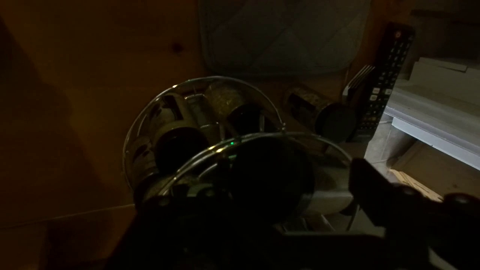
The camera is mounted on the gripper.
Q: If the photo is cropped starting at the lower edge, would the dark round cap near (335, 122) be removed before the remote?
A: yes
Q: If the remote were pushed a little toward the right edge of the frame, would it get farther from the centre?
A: yes
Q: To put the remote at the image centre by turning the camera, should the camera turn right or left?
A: right
